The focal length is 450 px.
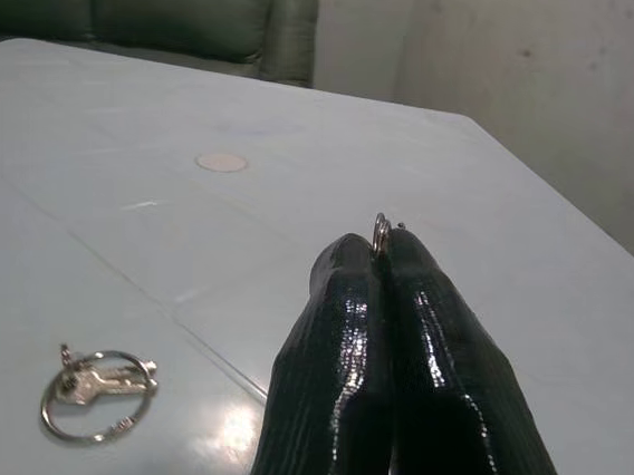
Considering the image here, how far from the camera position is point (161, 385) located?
202mm

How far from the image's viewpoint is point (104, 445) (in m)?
0.175

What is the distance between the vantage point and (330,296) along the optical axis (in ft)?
0.224

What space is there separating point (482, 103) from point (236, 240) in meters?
0.797

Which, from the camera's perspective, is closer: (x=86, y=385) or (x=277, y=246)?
(x=86, y=385)

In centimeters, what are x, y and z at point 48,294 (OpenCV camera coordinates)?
(-13.8, 2.9, 23.7)

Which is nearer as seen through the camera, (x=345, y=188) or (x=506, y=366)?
(x=506, y=366)

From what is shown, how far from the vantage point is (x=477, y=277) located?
325 mm

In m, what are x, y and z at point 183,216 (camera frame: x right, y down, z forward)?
(-0.095, -0.015, 0.327)

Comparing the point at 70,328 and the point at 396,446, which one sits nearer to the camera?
the point at 396,446

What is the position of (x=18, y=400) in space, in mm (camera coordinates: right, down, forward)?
(-118, 65, 184)

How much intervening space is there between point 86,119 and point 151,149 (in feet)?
0.306

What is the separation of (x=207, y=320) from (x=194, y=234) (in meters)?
0.086

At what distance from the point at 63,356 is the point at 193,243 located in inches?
4.38

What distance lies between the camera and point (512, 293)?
12.37 inches

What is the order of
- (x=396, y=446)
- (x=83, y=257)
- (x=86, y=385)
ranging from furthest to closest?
(x=83, y=257), (x=86, y=385), (x=396, y=446)

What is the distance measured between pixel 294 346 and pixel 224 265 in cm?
22.6

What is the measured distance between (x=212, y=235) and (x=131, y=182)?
0.097m

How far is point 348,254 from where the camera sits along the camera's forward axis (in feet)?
0.280

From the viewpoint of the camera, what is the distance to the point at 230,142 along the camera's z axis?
47.4 cm

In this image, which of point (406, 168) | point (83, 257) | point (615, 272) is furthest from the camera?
point (406, 168)

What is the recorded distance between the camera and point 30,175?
13.43 inches

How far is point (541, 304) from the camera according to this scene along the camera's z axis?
12.13 inches
